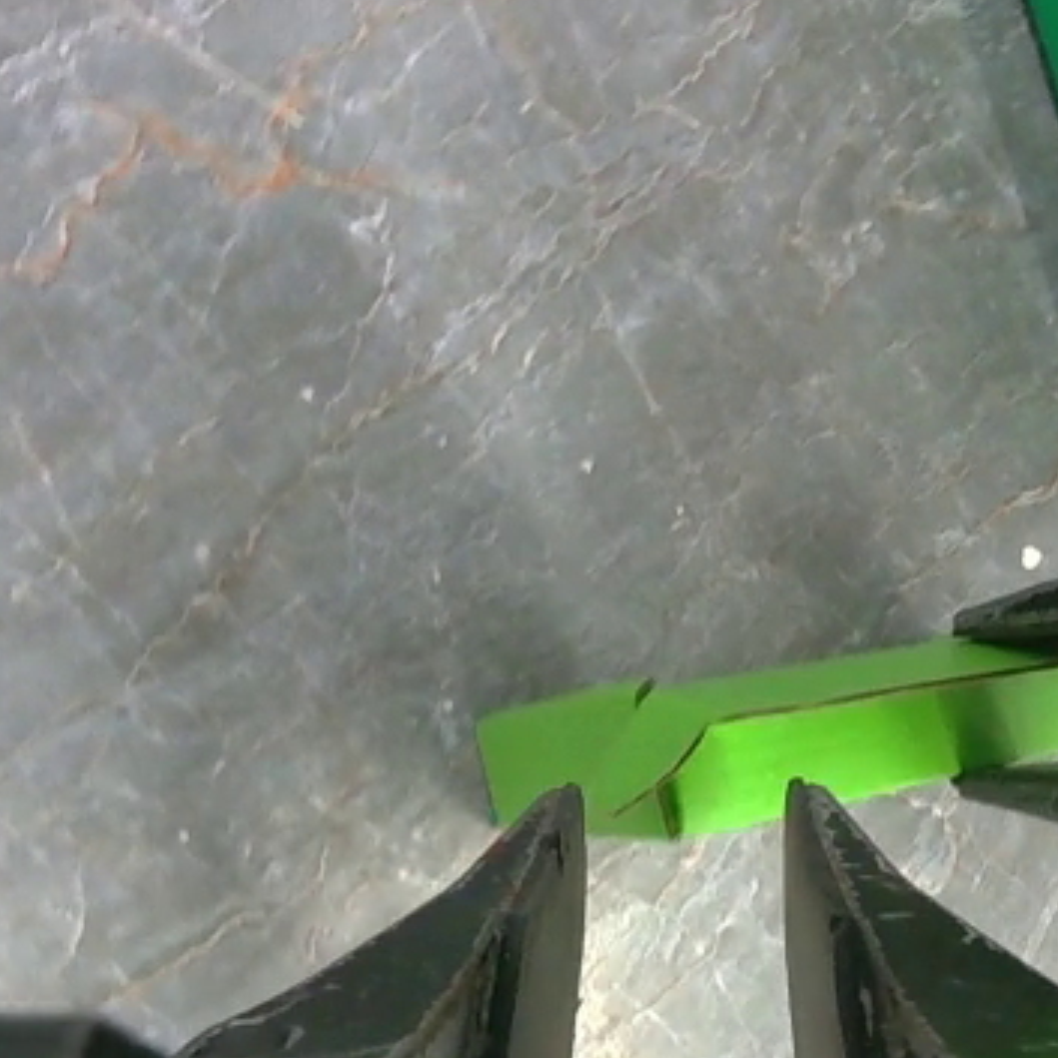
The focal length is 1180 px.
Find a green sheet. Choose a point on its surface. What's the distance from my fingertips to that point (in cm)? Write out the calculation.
Where the fingertips would meet: pixel (680, 822), depth ≈ 14.9 cm
Green sheet: pixel (669, 762), depth ≈ 18.4 cm
Forward = object depth - fingertip depth = 18.4 - 14.9 = 3.5 cm
Right of the fingertips ≈ -0.2 cm
Down from the fingertips ≈ -0.5 cm
Total distance = √(forward² + right² + down²) = √(3.5² + (-0.2)² + (-0.5)²) = 3.5 cm
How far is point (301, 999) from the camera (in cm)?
8.4
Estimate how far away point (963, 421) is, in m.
0.32
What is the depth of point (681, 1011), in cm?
27.4
